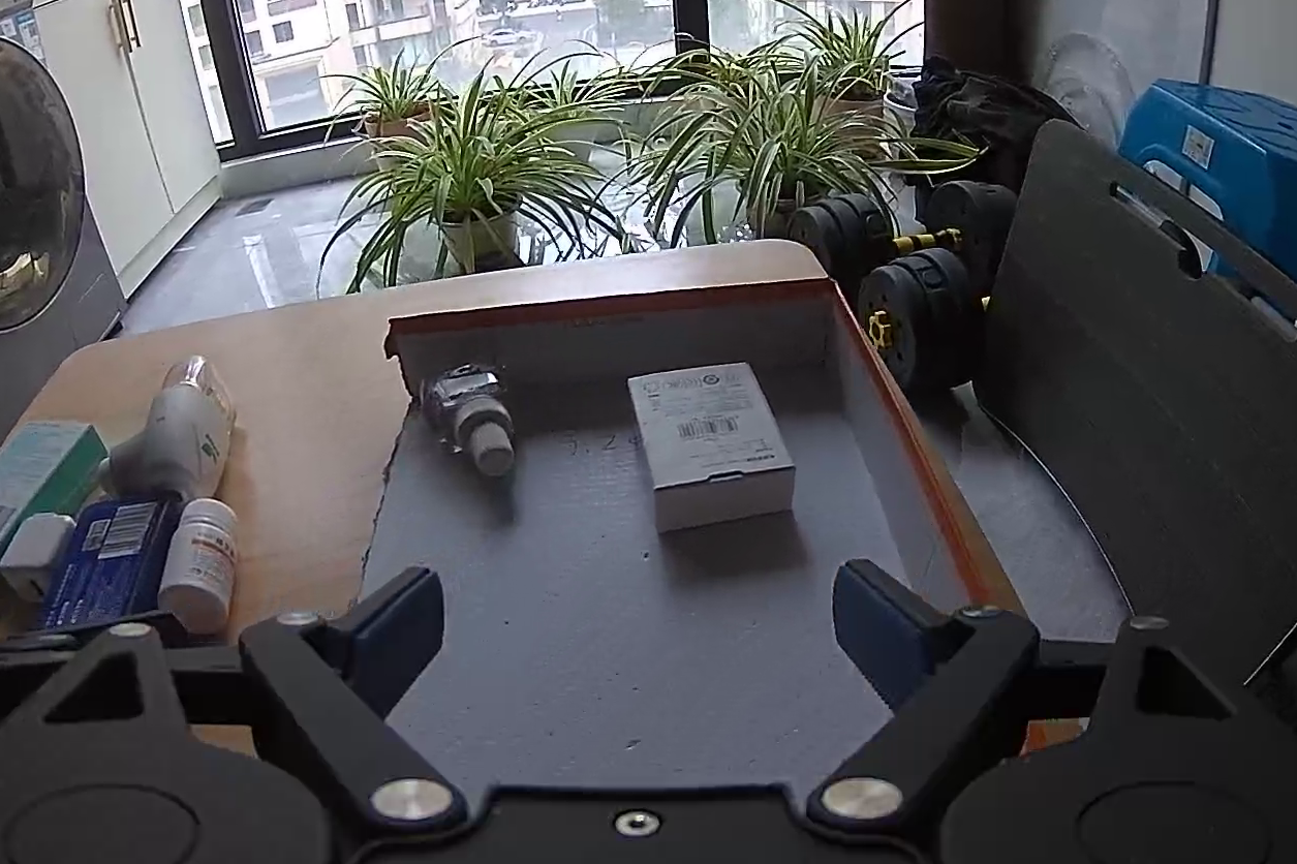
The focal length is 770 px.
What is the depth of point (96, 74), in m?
1.173
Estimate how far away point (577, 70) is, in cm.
177.8
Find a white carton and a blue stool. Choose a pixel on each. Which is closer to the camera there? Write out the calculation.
White carton: pixel (713, 443), depth ≈ 30.8 cm
Blue stool: pixel (1274, 195), depth ≈ 46.9 cm
Compare the depths: 30.8 < 46.9
Closer: white carton
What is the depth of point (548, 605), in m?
0.281
